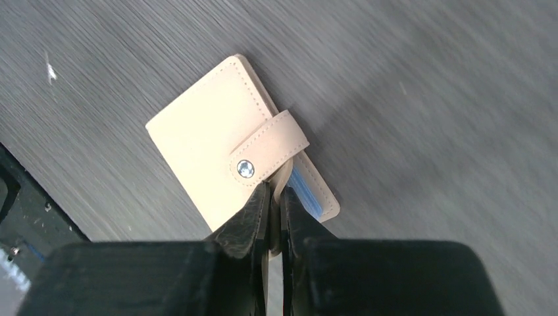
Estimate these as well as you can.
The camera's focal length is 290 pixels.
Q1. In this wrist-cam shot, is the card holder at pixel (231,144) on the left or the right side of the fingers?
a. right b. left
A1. b. left

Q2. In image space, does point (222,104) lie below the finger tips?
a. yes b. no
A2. b. no

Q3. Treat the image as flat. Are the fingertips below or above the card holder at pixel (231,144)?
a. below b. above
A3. a. below

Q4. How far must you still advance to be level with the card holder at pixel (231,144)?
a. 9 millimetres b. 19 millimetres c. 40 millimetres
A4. b. 19 millimetres

